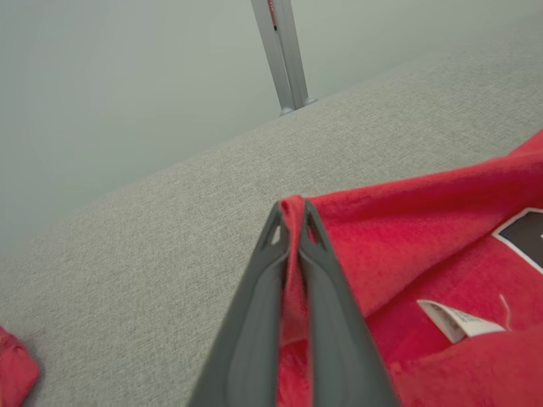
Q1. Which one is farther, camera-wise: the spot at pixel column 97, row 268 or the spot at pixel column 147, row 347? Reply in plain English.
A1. The spot at pixel column 97, row 268 is the farther one.

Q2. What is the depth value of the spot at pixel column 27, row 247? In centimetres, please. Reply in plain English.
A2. The camera is 30 cm from the spot at pixel column 27, row 247.

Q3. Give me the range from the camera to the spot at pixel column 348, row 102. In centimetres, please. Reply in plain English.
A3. About 32 cm from the camera.

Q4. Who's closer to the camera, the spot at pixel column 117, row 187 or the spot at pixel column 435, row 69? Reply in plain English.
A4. The spot at pixel column 435, row 69.

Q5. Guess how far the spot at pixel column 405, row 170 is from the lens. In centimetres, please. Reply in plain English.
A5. The camera is 21 cm from the spot at pixel column 405, row 170.

